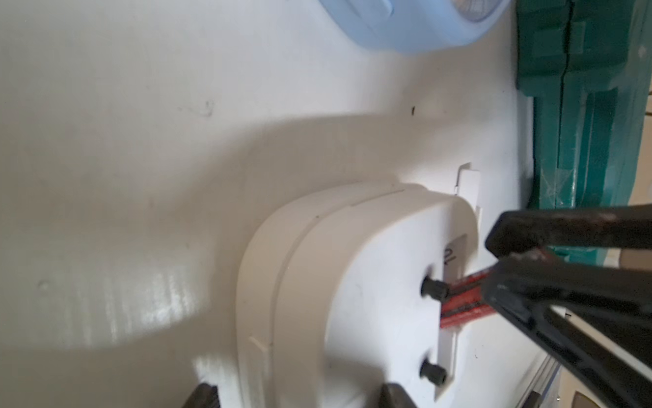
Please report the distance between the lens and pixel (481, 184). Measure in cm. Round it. 23 cm
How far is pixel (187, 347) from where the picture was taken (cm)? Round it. 9 cm
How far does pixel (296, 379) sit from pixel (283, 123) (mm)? 66 mm
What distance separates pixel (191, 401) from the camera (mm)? 80 mm
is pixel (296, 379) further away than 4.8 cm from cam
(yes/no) Yes
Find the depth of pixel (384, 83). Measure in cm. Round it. 13 cm
